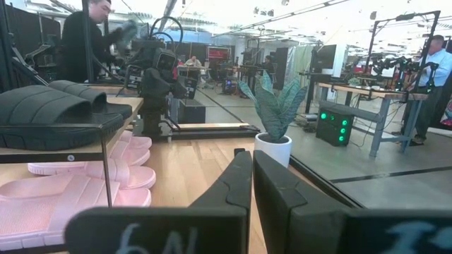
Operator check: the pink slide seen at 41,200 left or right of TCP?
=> left
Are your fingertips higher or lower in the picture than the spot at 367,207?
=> higher
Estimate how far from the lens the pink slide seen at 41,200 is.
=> 366 millimeters
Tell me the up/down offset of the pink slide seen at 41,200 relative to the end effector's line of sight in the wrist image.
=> down 187 millimeters
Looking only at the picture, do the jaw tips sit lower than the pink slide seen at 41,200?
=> no
